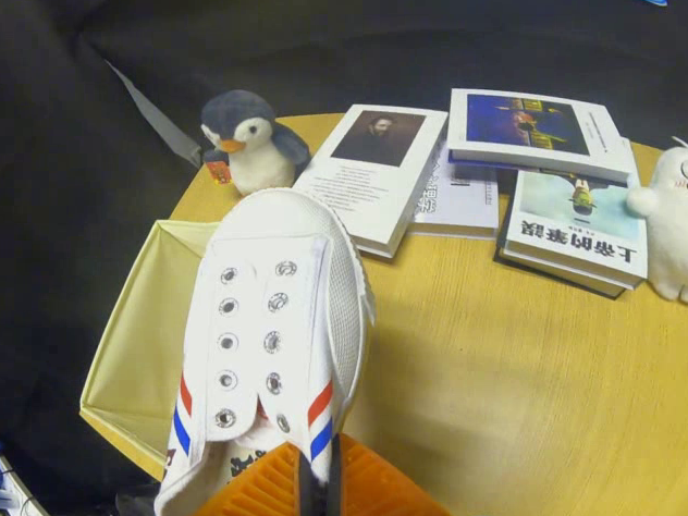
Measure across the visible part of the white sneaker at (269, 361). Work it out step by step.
Physical size ≈ 7.3 cm
Edge pixels: (182, 346), (359, 378)
Size in the image = √((359 − 182)² + (378 − 346)²) = 180 px
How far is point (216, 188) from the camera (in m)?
0.70
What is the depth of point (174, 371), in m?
0.45
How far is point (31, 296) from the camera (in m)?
0.75
